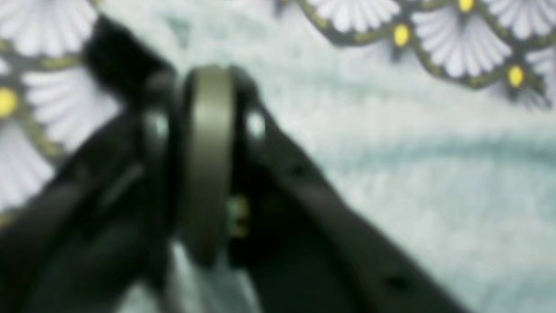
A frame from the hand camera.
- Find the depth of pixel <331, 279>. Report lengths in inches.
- About 3 in.
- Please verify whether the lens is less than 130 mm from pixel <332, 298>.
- Yes.
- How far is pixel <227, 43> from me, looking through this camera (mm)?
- About 119 mm.
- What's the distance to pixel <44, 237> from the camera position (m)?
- About 0.07 m.
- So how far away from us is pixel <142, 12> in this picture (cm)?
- About 11 cm.
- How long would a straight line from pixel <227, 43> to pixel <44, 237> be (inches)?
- About 3 in.
